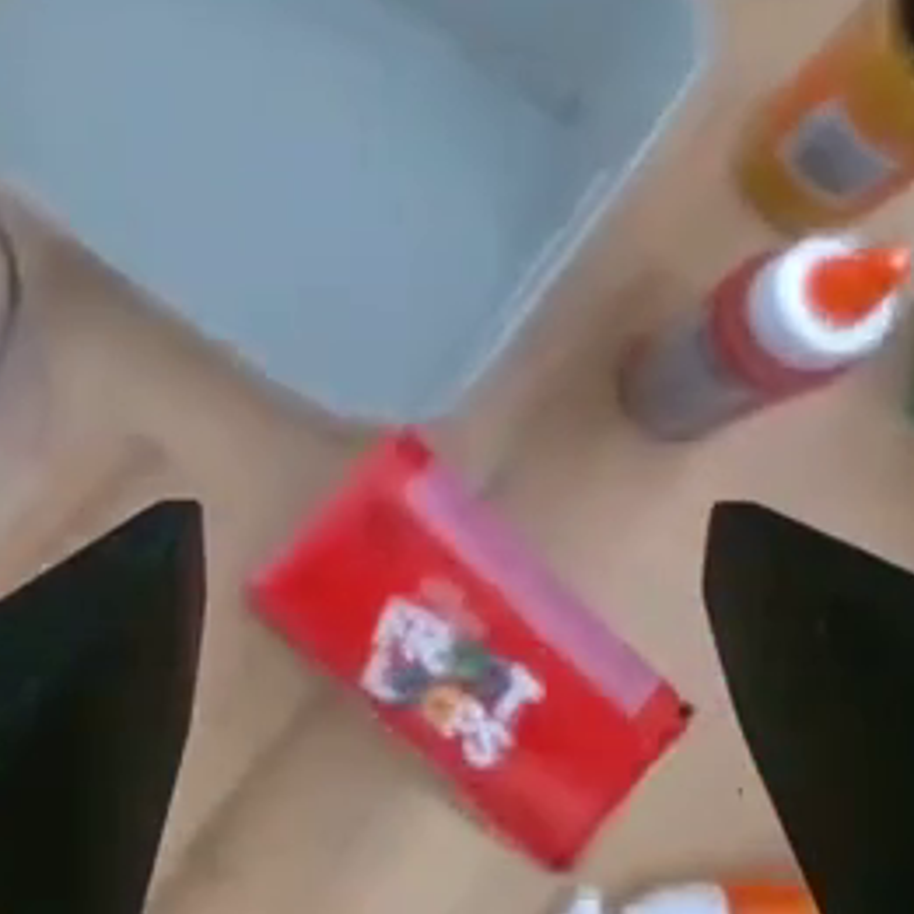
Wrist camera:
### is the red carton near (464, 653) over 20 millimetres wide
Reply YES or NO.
YES

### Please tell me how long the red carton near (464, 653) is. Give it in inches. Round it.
about 3 inches

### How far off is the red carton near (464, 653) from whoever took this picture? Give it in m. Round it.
about 0.19 metres

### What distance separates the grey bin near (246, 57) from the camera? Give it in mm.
about 344 millimetres

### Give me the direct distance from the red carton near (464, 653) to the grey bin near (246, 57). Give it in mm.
about 215 millimetres

